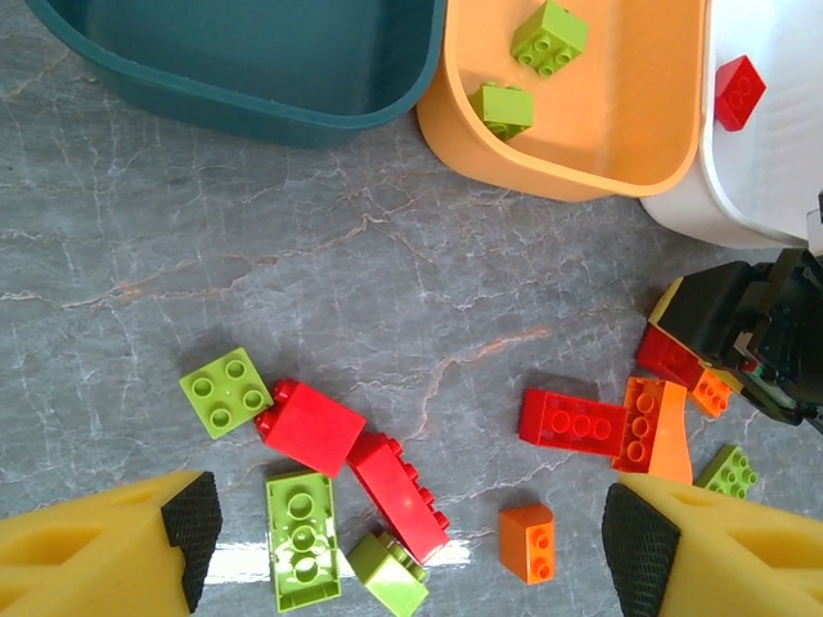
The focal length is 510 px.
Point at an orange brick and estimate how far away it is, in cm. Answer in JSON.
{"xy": [527, 527], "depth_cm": 27.8}
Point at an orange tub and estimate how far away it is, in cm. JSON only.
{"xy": [615, 127], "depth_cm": 33.9}
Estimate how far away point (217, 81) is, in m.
0.250
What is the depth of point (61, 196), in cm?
22.6
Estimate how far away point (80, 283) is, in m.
0.227
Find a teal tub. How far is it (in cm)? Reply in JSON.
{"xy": [306, 73], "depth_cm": 26.7}
